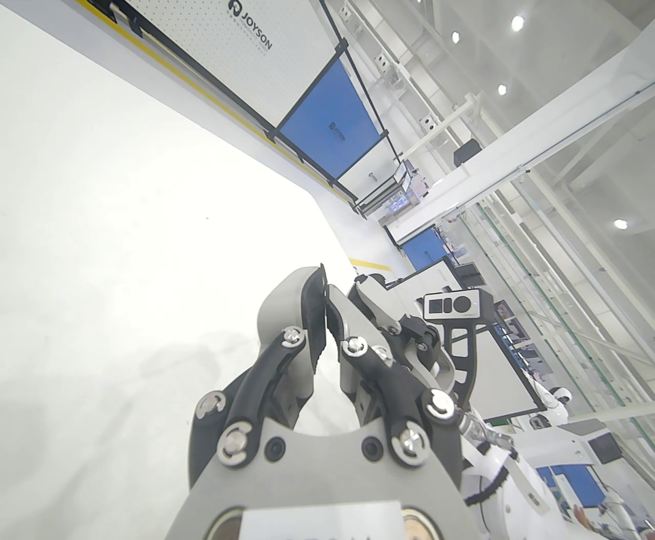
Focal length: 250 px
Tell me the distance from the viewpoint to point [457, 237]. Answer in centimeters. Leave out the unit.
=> 444
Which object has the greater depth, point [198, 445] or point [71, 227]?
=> point [71, 227]
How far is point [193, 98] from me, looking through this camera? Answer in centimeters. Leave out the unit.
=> 161
